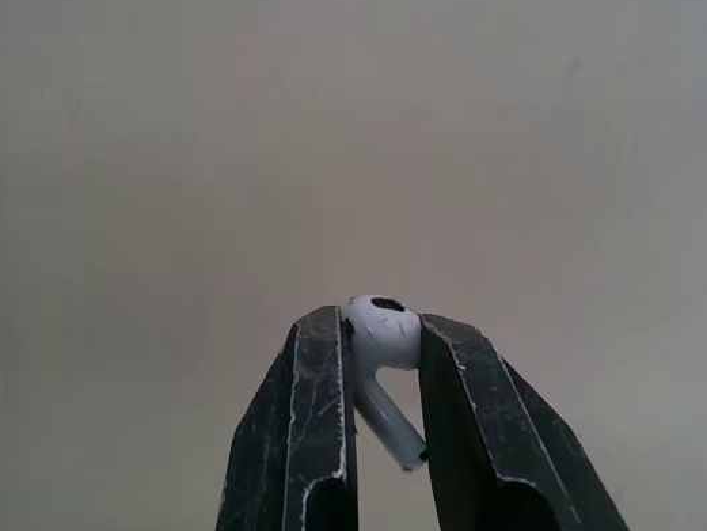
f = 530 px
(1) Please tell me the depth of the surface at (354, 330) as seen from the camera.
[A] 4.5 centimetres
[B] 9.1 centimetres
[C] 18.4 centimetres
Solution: B
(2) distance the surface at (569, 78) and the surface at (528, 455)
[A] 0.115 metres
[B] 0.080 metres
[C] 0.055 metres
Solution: A
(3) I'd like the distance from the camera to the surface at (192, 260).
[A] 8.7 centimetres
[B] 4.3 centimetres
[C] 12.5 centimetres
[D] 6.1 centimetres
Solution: C
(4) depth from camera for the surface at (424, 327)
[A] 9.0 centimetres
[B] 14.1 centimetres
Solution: A
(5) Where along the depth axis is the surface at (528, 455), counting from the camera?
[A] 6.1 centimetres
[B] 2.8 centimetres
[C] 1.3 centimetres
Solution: A
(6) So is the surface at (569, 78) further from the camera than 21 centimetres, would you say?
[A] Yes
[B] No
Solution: B
